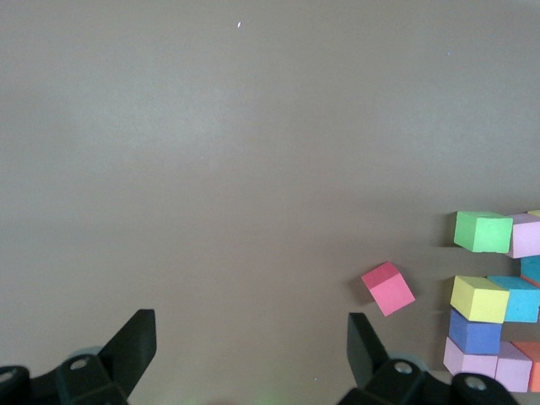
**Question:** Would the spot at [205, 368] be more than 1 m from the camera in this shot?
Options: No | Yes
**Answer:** No

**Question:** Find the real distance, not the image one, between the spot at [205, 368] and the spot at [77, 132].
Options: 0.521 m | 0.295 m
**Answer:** 0.521 m

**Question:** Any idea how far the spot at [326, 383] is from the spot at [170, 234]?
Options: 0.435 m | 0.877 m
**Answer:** 0.435 m

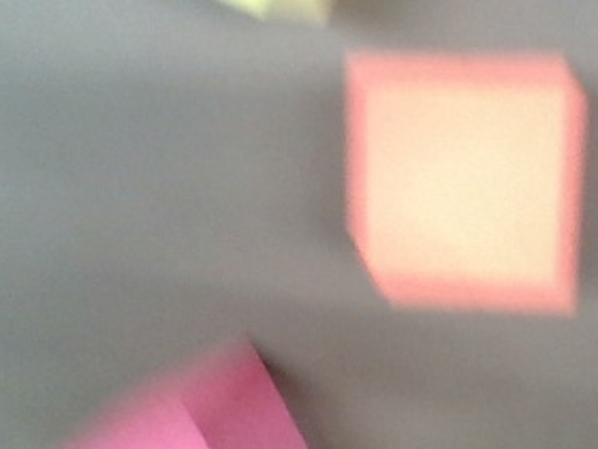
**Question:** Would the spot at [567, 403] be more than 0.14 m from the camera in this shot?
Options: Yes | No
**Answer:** Yes

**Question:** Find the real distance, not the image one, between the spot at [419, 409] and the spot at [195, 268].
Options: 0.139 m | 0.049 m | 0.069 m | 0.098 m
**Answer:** 0.098 m

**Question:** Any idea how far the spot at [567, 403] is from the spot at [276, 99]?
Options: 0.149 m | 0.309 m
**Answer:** 0.149 m

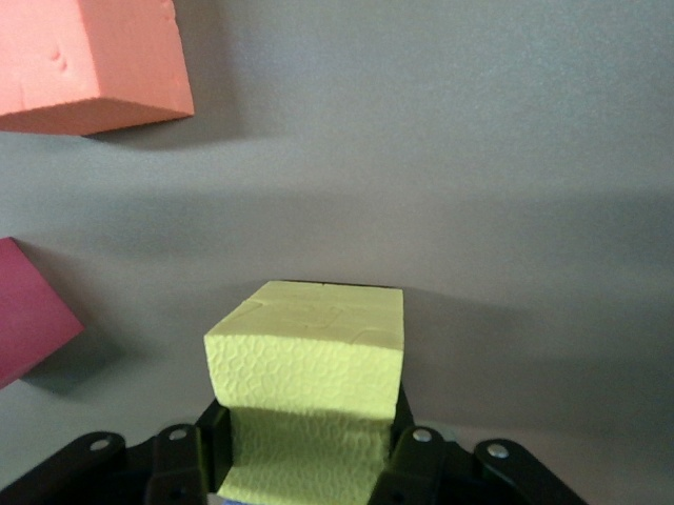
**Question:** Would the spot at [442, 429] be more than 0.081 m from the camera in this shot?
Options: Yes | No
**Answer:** Yes

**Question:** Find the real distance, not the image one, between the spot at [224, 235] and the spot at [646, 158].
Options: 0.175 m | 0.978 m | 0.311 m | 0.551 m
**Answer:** 0.175 m

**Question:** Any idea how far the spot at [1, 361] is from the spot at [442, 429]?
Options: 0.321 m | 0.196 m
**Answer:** 0.196 m

